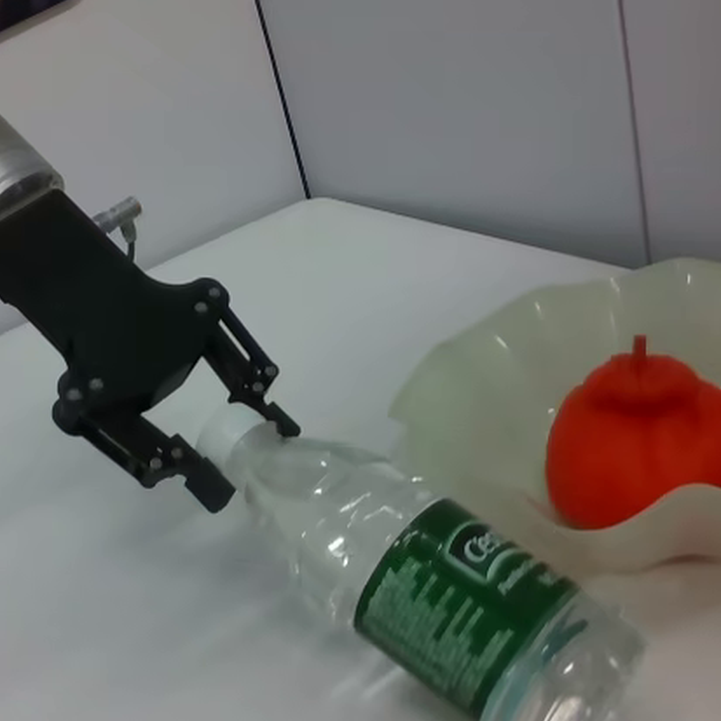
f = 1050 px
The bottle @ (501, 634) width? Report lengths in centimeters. approximately 5.7 centimeters
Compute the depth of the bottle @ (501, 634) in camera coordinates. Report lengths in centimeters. approximately 34.4 centimeters
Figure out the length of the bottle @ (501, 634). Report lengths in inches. approximately 7.2 inches
